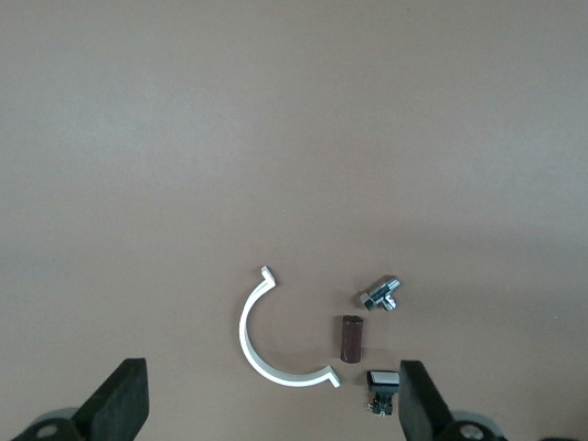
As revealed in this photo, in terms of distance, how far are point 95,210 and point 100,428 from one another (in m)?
0.535

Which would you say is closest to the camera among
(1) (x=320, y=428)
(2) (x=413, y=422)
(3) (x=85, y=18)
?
(2) (x=413, y=422)

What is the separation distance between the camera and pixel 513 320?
2.026 ft

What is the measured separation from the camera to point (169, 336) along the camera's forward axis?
61.7 centimetres

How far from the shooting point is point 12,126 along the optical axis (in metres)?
0.586

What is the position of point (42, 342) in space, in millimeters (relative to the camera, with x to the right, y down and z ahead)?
(-363, 176, 617)

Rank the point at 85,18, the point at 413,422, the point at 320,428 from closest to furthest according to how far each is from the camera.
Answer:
the point at 413,422 < the point at 85,18 < the point at 320,428

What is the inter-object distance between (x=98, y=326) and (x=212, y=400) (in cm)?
19.7

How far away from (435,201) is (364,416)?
33.4 centimetres

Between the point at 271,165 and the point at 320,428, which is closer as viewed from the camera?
the point at 271,165

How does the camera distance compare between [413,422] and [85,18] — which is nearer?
[413,422]

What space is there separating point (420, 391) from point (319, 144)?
0.491 metres

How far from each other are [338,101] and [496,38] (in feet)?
0.766

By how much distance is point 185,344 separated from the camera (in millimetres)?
618

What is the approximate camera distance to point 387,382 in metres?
0.597

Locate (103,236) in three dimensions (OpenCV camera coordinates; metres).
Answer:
(-0.268, 0.022, 0.602)

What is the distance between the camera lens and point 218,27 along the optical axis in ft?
1.881

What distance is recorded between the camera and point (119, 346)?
619 mm

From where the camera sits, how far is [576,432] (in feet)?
2.087

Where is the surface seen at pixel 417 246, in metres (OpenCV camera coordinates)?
(0.176, 0.037, 0.605)

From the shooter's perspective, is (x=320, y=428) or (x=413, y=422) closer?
(x=413, y=422)

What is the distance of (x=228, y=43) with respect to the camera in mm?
575

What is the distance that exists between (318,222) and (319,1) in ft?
0.975
